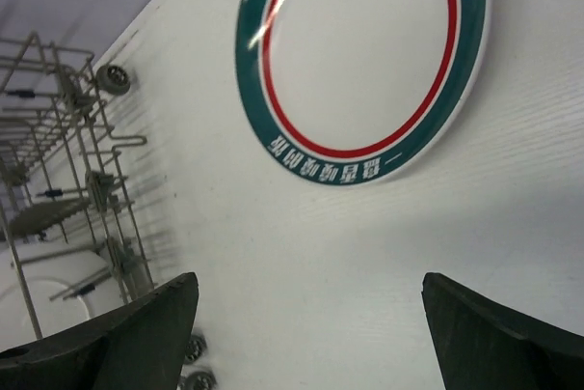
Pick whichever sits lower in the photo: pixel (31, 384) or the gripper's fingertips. Pixel (31, 384)
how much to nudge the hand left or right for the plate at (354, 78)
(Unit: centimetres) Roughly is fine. Right by 3cm
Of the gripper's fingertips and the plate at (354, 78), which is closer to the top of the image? The plate at (354, 78)
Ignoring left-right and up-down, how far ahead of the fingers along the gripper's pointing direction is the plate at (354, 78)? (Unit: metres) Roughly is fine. 0.18m
